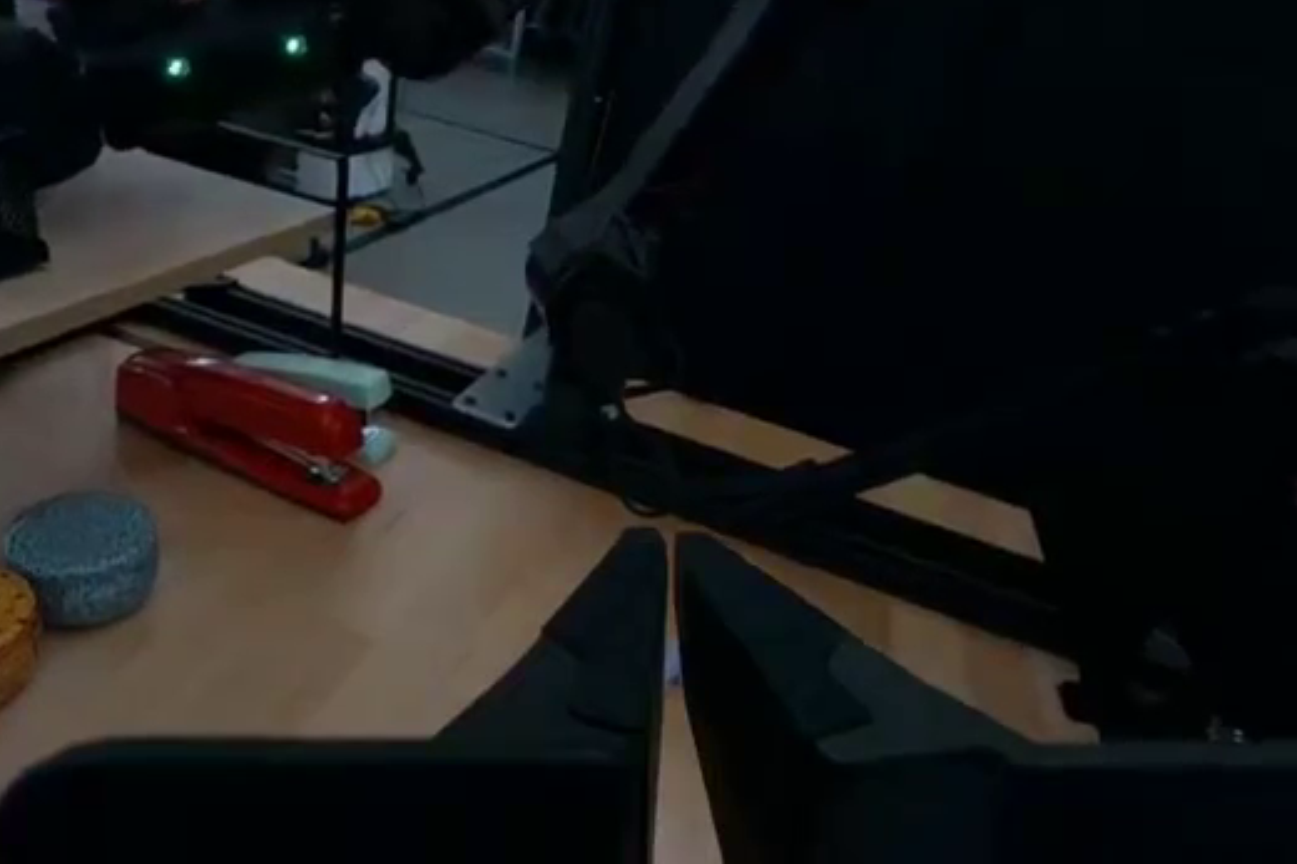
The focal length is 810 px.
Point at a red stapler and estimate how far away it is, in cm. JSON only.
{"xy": [277, 432], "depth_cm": 48.0}
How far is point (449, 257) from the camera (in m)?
3.097
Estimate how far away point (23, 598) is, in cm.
33.3
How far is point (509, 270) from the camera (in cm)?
311.0
